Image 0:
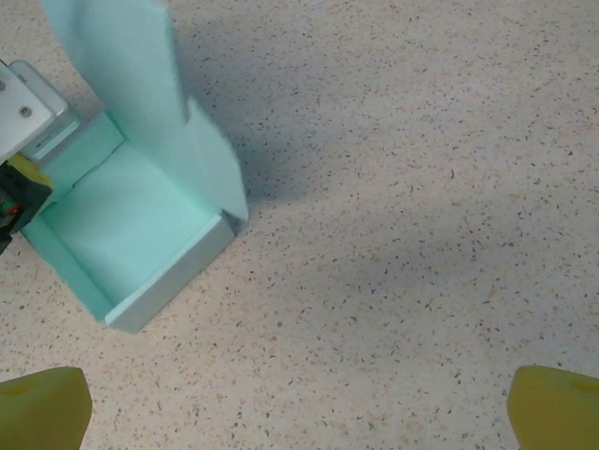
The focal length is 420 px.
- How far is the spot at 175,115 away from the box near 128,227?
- About 14.5 centimetres.
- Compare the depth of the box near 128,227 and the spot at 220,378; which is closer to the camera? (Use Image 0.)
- The spot at 220,378.
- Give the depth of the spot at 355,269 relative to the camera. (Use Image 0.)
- About 29.7 centimetres.
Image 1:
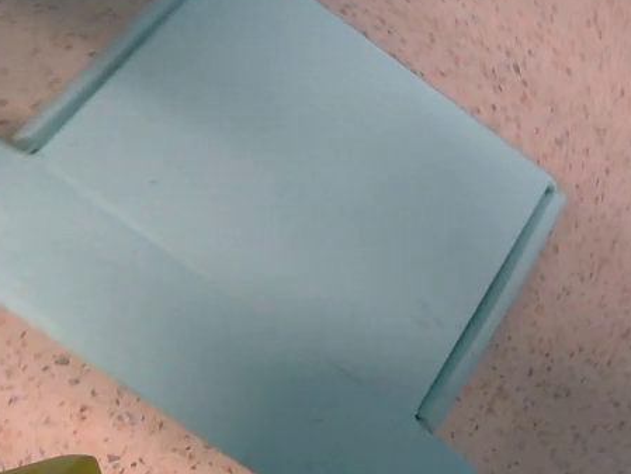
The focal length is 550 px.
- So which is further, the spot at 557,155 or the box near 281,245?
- The spot at 557,155.
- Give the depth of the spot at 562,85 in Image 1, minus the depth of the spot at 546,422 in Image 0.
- 17.9 centimetres.
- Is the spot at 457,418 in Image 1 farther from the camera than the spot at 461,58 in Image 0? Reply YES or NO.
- NO.
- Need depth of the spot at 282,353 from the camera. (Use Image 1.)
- About 16.7 centimetres.
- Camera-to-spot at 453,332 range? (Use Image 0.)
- About 27.0 centimetres.
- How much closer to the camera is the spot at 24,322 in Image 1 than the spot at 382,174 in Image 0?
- 13.1 centimetres.
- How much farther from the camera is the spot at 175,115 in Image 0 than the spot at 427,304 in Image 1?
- 4.8 centimetres.
